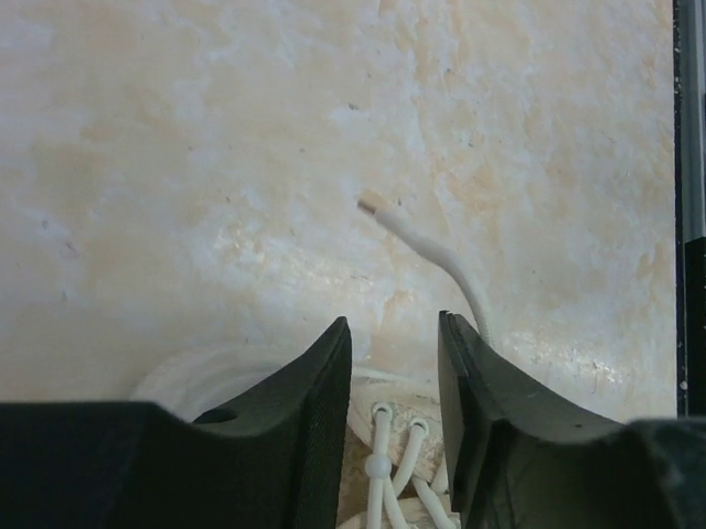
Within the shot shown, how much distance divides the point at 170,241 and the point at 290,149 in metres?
0.08

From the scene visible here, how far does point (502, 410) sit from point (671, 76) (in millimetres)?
510

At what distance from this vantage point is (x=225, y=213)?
0.750 feet

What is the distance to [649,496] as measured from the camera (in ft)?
0.10

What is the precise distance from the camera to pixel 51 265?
0.20 metres

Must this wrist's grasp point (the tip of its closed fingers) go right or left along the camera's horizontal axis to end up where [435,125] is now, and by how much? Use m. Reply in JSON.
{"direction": "right", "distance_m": 0.037}

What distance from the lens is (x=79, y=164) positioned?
0.21 meters

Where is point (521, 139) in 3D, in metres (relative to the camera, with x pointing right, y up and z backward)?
(0.119, 0.088, -0.326)

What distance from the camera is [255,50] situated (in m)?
0.25

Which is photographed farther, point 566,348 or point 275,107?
point 566,348

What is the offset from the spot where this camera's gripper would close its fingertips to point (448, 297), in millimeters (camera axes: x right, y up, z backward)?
(40, 1, -122)

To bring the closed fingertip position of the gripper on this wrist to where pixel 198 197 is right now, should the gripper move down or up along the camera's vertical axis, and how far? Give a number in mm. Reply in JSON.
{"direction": "up", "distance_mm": 50}

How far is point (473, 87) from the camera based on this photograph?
316mm

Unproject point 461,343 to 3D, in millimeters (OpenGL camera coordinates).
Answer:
(27, -19, -116)

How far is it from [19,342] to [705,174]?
1.723 ft

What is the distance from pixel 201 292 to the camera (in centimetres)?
21.7

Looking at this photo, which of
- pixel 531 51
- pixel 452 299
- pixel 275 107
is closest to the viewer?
pixel 275 107

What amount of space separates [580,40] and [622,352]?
0.26 metres

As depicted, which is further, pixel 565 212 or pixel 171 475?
pixel 565 212

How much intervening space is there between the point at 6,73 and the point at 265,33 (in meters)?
0.12

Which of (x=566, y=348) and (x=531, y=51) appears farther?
(x=531, y=51)

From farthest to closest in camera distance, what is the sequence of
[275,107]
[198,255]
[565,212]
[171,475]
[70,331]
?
[565,212]
[275,107]
[198,255]
[70,331]
[171,475]

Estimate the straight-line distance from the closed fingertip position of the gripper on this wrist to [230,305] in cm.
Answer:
10.0

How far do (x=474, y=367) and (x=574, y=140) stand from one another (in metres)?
0.31

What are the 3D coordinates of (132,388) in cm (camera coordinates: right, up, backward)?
(-8.7, -4.9, -19.8)

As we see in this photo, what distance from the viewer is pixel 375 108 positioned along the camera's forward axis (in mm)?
278

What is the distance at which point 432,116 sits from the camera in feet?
0.97
